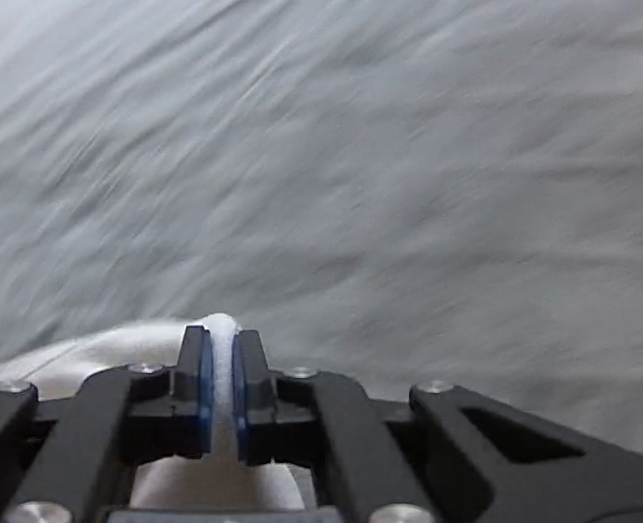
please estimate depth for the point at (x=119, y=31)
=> about 57.1 cm
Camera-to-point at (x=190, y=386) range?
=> about 10.6 cm
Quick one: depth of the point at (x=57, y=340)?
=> about 33.0 cm
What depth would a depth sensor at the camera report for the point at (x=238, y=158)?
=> about 38.6 cm
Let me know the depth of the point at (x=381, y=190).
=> about 33.3 cm
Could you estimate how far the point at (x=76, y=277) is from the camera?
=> about 36.0 cm
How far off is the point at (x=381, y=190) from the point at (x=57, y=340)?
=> about 20.1 cm
